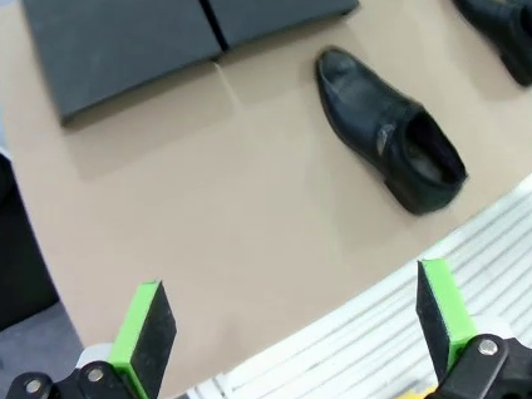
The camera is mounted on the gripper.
Operator: From the camera, how far is the shoe seen at (375, 119) in metres?
Robot: 0.57 m
Operator: I'd like to know the width of the shoe seen at (375, 119). Answer in metres.
Robot: 0.10 m
